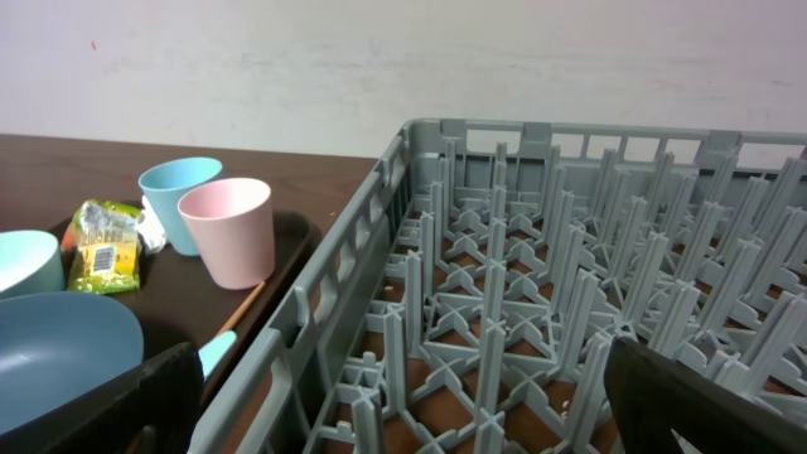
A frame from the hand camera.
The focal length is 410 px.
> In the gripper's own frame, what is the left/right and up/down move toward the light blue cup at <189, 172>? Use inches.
It's 8.7 inches left and 2.2 inches down.
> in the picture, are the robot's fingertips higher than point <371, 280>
No.
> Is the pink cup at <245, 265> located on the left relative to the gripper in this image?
Yes.
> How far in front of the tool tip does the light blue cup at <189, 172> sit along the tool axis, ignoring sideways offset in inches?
It's 13.2 inches.
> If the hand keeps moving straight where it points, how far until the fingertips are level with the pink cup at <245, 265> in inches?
Looks like 9.4 inches.
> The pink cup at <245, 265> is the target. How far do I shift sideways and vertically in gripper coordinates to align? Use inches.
Go 5.4 inches left and 4.3 inches down.
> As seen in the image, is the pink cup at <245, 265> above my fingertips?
Yes.
